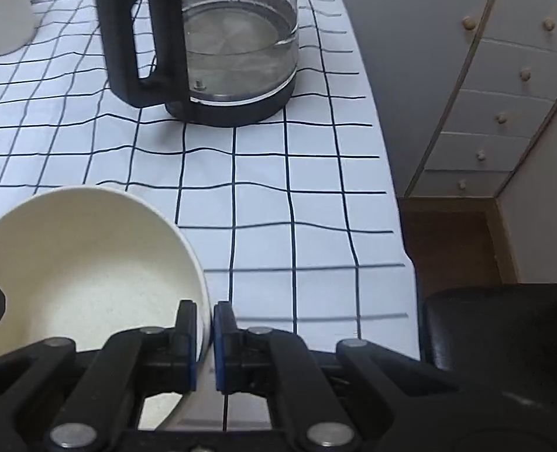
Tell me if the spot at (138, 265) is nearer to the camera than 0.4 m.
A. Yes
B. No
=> A
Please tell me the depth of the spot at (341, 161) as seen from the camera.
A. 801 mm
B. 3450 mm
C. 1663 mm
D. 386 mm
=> D
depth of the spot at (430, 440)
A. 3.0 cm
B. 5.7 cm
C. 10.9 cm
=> B
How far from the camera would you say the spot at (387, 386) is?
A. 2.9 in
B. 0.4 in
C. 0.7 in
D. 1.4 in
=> A
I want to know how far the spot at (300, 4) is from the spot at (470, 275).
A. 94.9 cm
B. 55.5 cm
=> A
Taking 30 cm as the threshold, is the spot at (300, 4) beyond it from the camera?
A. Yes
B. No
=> A
